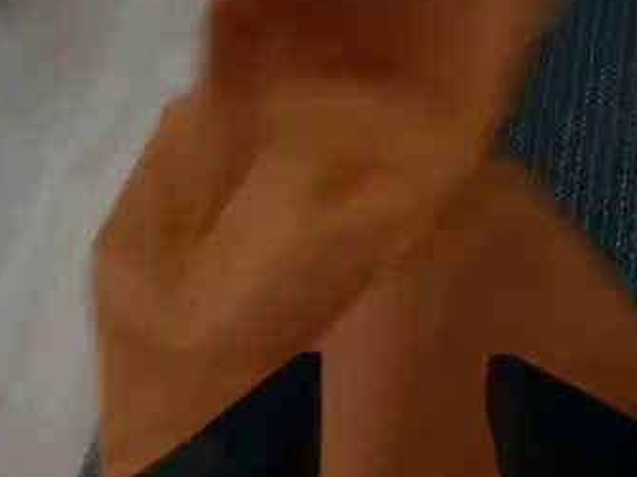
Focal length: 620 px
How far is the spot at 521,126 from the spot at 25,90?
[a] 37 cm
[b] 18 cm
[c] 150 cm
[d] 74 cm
a
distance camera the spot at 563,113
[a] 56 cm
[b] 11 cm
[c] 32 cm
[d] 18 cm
c
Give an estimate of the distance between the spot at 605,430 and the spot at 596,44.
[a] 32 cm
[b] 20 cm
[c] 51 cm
a
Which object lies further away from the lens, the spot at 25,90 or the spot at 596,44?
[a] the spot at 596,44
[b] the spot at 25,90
b
